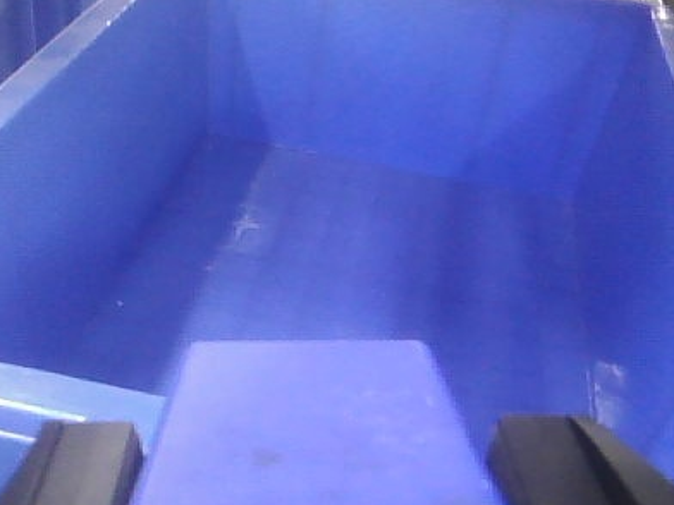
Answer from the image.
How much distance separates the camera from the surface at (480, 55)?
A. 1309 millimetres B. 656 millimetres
B
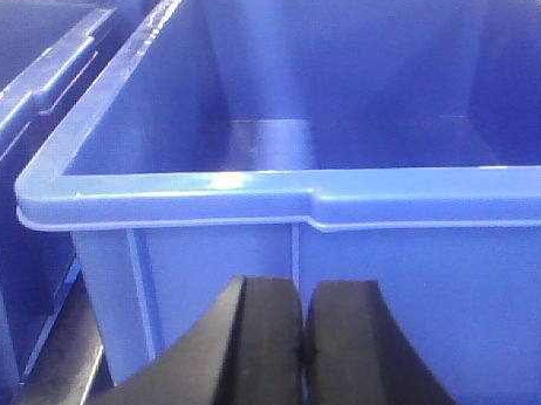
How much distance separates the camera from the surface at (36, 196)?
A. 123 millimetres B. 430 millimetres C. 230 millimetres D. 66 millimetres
C
